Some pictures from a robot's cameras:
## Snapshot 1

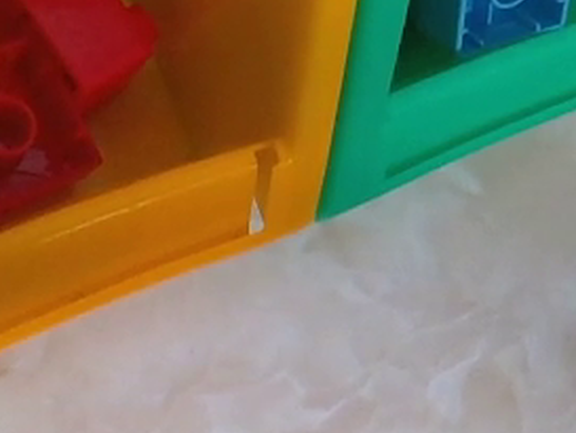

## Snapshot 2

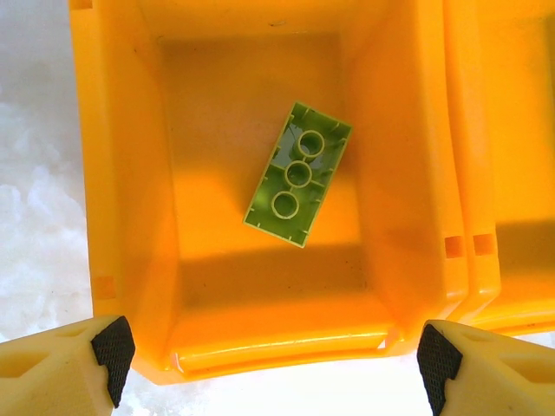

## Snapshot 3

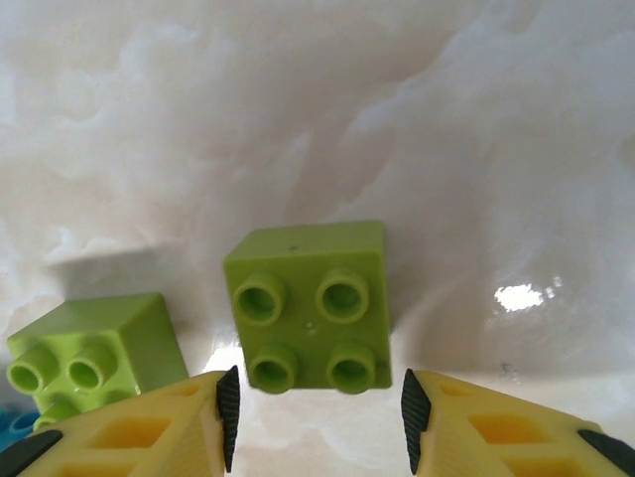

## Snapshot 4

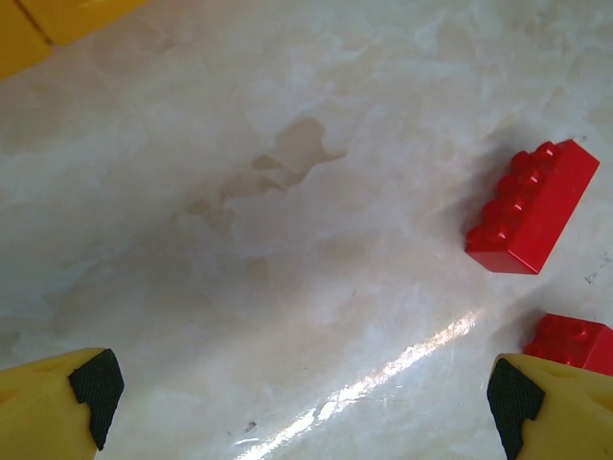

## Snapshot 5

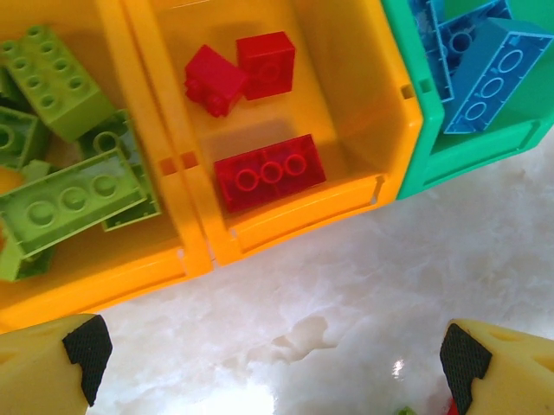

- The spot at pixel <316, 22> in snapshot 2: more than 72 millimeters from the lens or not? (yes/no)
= Yes.
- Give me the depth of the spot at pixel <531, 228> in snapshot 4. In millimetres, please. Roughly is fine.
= 167
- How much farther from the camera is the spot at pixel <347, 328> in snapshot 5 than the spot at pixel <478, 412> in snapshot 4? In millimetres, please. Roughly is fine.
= 53
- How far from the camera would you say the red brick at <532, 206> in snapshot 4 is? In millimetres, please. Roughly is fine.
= 168
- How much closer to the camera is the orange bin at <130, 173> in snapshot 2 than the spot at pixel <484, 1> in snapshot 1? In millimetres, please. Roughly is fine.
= 93
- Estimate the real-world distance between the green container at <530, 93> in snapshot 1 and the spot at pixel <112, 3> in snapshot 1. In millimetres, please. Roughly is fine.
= 110
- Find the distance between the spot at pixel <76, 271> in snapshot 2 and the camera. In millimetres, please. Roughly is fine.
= 179
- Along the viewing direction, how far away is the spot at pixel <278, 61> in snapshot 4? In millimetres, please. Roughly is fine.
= 182
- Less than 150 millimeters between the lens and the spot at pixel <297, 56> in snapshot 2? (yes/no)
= No.
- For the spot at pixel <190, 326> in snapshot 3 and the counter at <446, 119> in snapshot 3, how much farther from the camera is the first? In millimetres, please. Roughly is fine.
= 27
